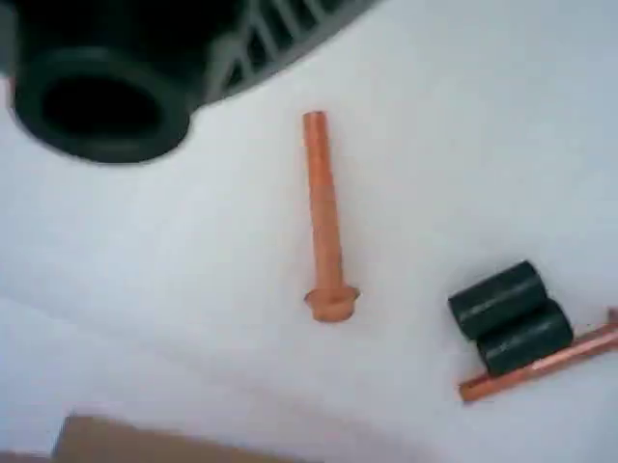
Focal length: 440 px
What's the distance between the spot at pixel 510,395 and the spot at pixel 497,425? Report lengths in metres. No need to be exact.
Answer: 0.02 m
Is the spot at pixel 497,425 in excess of 0.22 m from the lens?
Options: No | Yes
Answer: Yes
please estimate depth for the spot at pixel 510,395
Options: 0.31 m | 0.48 m
Answer: 0.31 m
